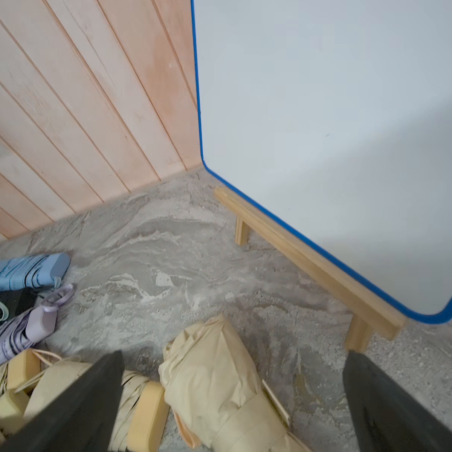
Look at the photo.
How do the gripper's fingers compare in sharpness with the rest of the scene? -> The dark fingers at the bottom look blurry, while the rest of the scene is fairly clear.
Please find the distance between the loose cream umbrella seen at [217, 376] and the gripper's fingertips. A rough figure will do. Don't use digits. -> Fourteen centimetres
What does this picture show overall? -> A gripper's dark fingers hover near beige and bluish-purple folded items on a grey marbled surface, beside a white board with a blue edge and a wood-panelled wall.
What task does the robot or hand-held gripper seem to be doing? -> Reaching toward a beige fabric bundle
